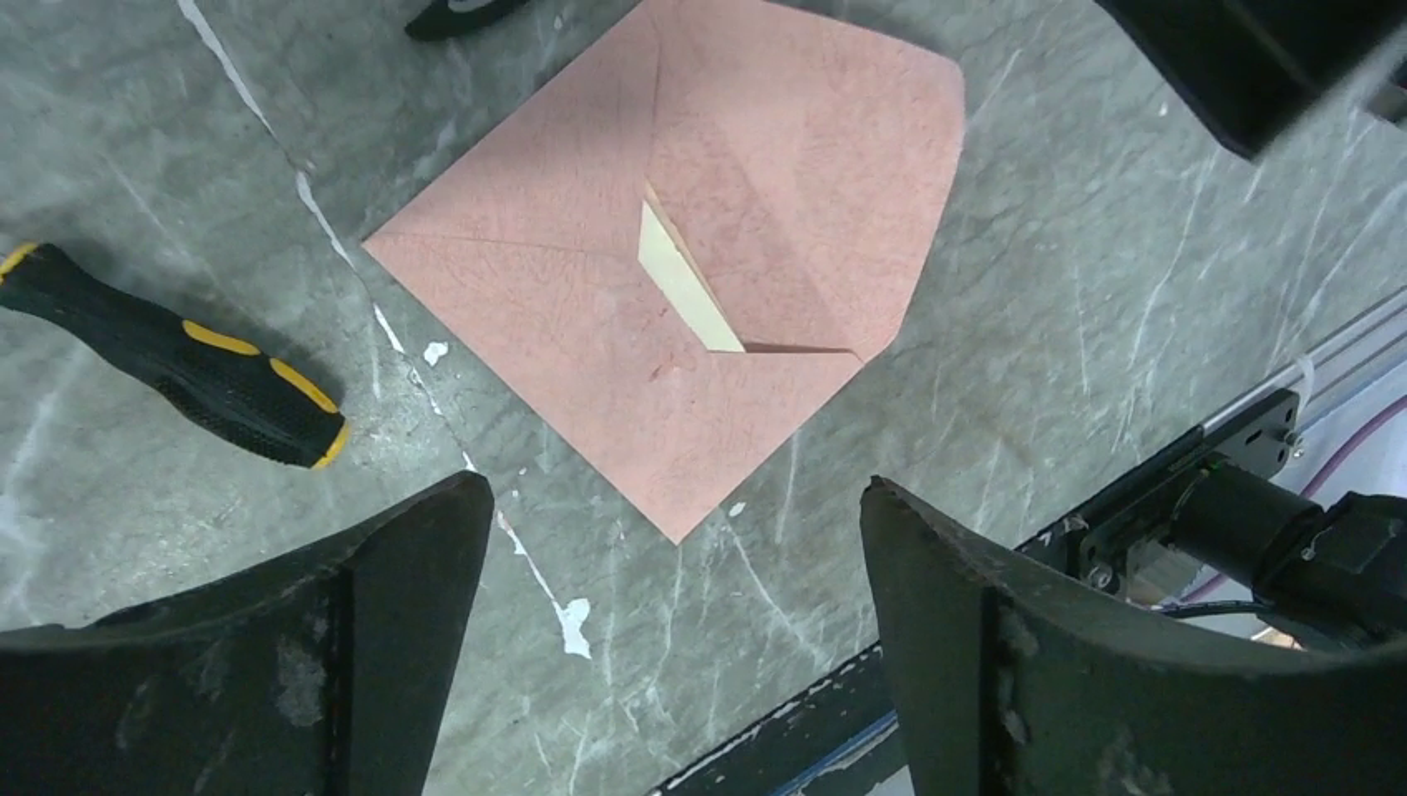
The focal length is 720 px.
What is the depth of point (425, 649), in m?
0.115
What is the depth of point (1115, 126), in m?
0.317
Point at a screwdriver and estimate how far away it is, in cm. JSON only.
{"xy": [231, 388], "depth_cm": 18.6}
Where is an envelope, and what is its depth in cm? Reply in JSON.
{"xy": [740, 108], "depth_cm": 23.5}
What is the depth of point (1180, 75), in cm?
17.0
